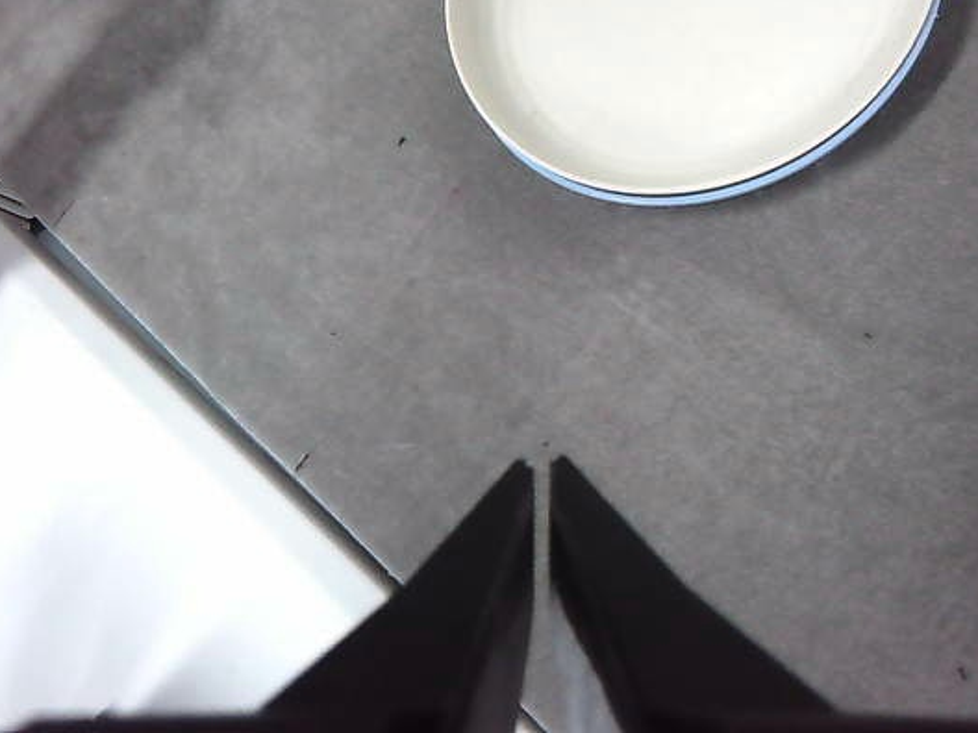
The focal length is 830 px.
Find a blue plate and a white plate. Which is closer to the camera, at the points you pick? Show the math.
Blue plate: pixel (728, 191), depth: about 32.4 cm
White plate: pixel (693, 10), depth: about 36.7 cm
Comparison: 32.4 < 36.7
Closer: blue plate
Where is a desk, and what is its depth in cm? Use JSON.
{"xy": [764, 437], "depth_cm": 31.1}
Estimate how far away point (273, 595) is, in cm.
35.2
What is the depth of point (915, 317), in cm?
30.5
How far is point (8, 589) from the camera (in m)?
0.401
